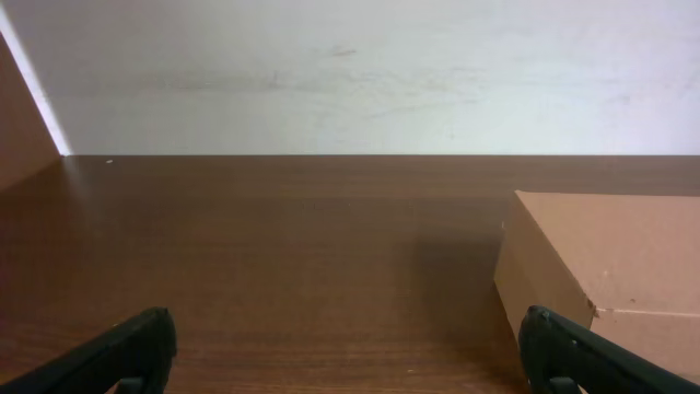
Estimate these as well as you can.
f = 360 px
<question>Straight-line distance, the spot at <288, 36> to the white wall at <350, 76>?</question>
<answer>4.4 inches</answer>
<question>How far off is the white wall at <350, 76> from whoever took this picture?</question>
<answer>22.3 inches</answer>
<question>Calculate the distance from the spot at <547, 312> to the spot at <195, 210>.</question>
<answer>18.5 inches</answer>
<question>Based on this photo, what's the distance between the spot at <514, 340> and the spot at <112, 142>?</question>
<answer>27.8 inches</answer>
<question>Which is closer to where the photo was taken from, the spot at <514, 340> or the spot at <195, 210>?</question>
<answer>the spot at <514, 340></answer>
